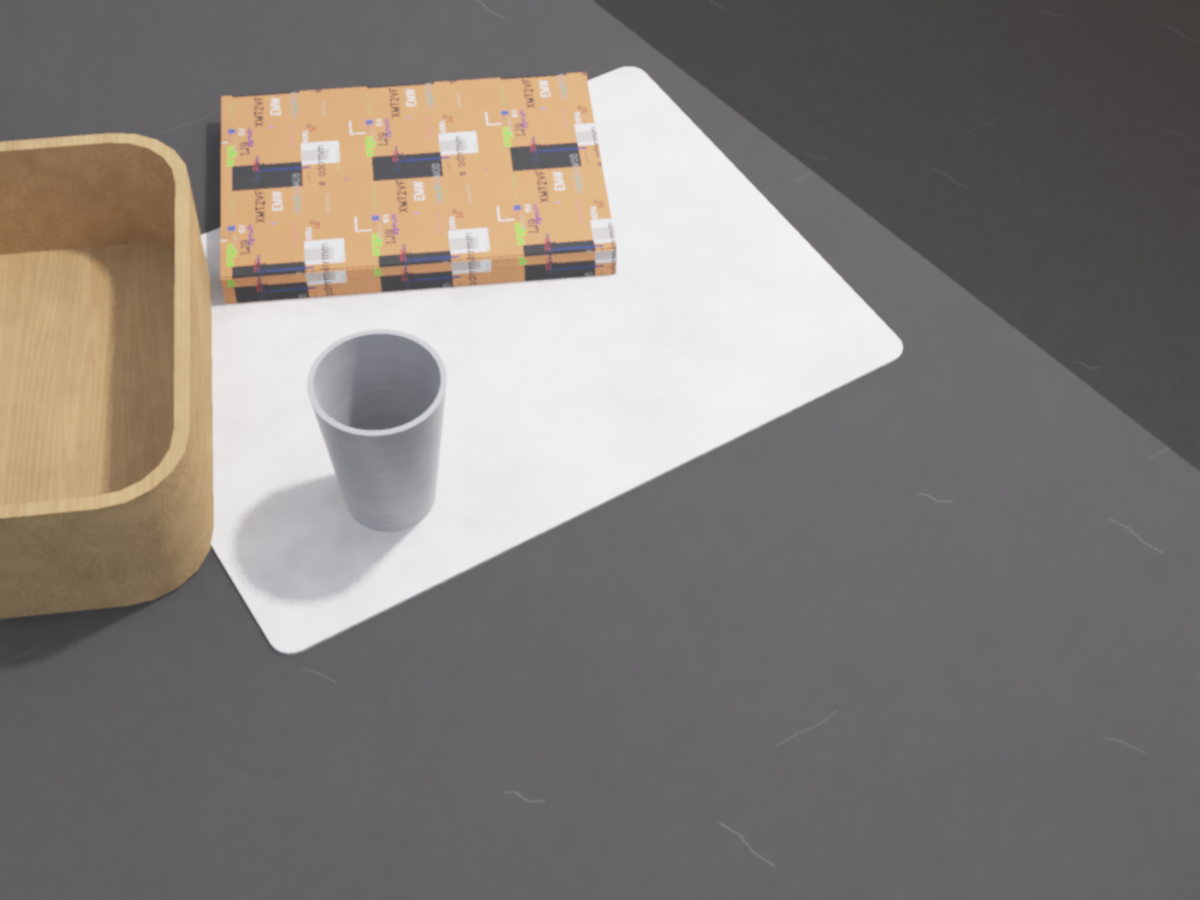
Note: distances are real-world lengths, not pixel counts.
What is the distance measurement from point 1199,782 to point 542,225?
0.476 meters

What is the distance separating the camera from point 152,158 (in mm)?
1041

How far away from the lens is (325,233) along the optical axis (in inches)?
42.62

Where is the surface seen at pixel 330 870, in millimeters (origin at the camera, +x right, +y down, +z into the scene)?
(-125, 195, 861)

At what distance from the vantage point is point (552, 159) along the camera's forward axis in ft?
3.690

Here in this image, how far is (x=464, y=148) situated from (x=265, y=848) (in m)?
0.458

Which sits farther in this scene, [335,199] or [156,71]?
[156,71]

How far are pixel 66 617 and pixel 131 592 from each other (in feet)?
0.121

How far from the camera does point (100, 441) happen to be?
1.008 m

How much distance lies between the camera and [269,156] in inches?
44.17

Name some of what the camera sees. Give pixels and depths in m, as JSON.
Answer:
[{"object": "cup", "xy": [378, 399], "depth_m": 0.971}]

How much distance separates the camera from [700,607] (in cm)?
95.5

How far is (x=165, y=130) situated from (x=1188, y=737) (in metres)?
0.706

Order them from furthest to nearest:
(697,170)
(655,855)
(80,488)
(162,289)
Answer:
1. (697,170)
2. (162,289)
3. (80,488)
4. (655,855)

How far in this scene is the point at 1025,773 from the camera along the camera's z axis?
89.9cm

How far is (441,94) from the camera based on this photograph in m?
1.159

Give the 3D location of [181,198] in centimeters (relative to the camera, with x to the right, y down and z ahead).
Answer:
(-22.8, -13.7, 101.2)

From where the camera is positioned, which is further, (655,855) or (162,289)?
(162,289)
